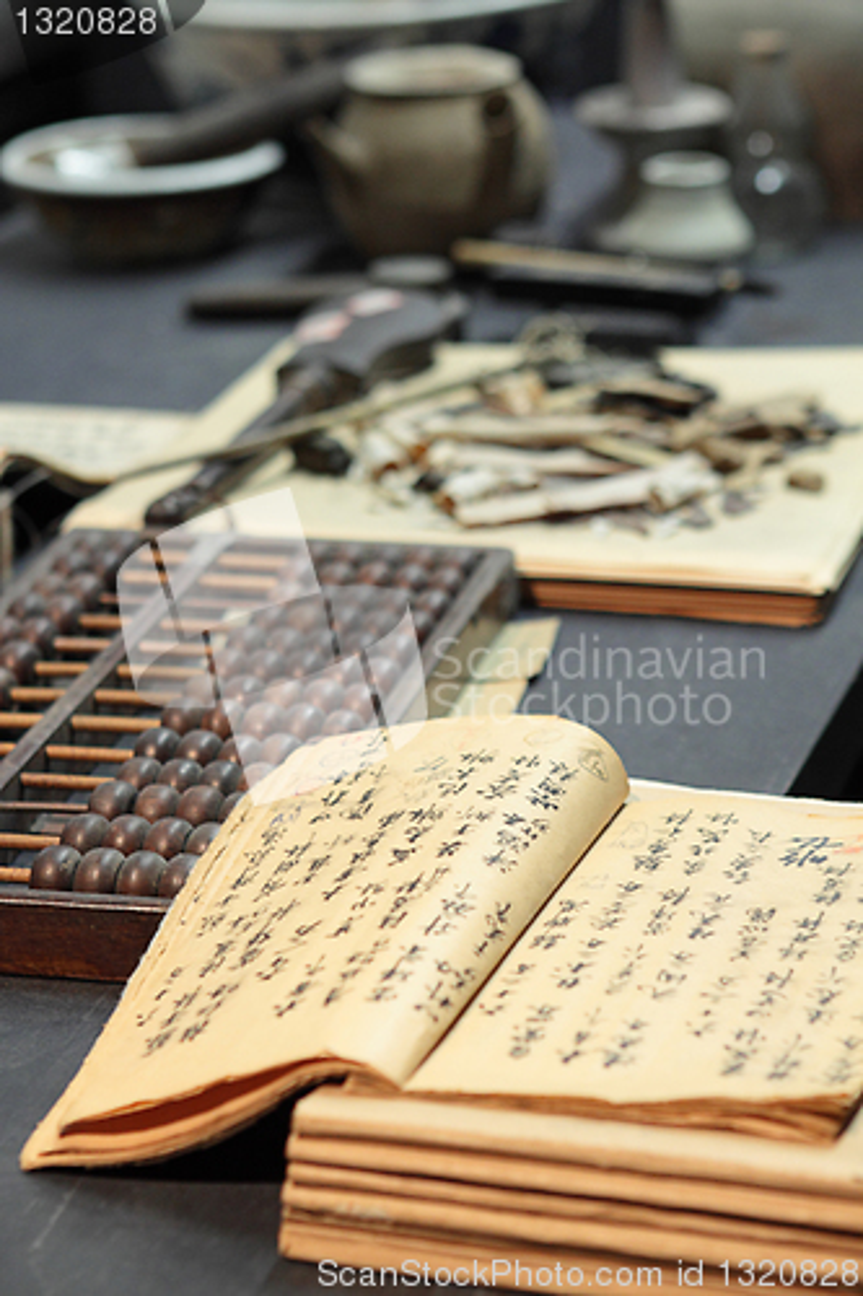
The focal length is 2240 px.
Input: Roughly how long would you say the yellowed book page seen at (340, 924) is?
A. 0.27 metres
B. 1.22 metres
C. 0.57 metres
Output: A
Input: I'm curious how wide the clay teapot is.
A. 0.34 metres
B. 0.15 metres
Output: B
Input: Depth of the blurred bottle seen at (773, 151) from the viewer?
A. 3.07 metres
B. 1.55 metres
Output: B
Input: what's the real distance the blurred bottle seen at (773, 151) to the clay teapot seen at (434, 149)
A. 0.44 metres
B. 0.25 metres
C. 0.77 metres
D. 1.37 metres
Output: B
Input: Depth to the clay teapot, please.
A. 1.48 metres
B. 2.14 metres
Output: A
